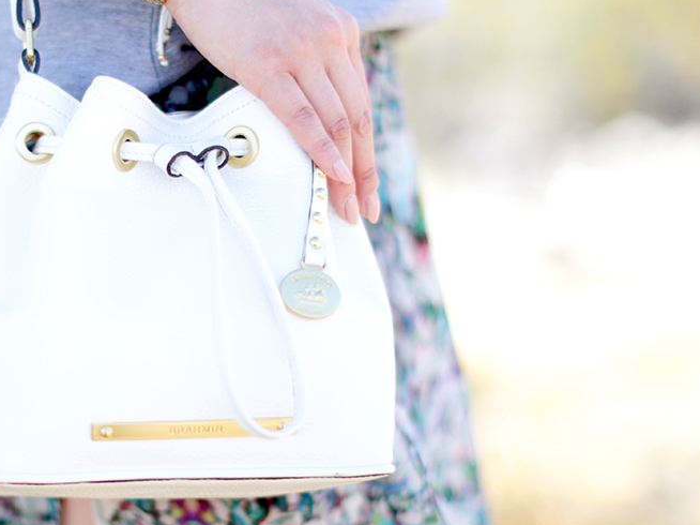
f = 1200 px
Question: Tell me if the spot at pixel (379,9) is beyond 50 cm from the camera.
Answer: Yes.

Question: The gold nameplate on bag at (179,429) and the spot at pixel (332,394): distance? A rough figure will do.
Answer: About 8 cm.

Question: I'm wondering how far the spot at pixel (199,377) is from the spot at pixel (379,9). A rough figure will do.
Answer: About 28 cm.

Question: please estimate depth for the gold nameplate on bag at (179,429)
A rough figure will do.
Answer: About 62 cm.

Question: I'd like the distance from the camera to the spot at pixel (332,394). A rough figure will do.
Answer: About 64 cm.

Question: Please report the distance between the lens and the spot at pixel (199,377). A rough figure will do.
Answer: About 63 cm.

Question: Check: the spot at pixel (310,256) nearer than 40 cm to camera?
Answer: No.

